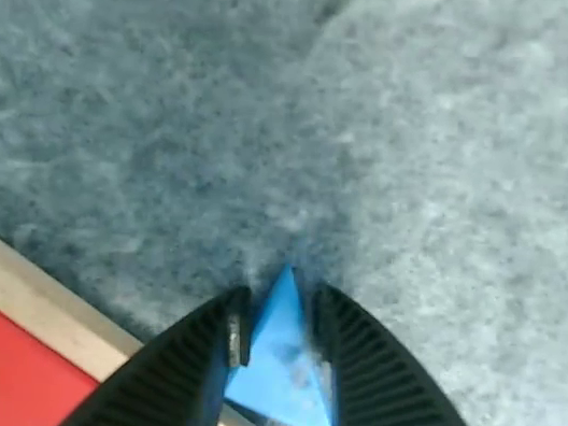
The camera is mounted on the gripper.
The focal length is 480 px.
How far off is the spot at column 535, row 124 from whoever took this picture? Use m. approx. 0.111 m
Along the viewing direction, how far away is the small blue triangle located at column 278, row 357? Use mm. approx. 113 mm
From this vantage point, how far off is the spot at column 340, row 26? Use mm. approx. 105 mm
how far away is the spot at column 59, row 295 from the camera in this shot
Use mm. approx. 111 mm
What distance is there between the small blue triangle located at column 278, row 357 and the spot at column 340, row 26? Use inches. approx. 3.0 in
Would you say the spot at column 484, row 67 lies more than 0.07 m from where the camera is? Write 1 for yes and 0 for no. 1
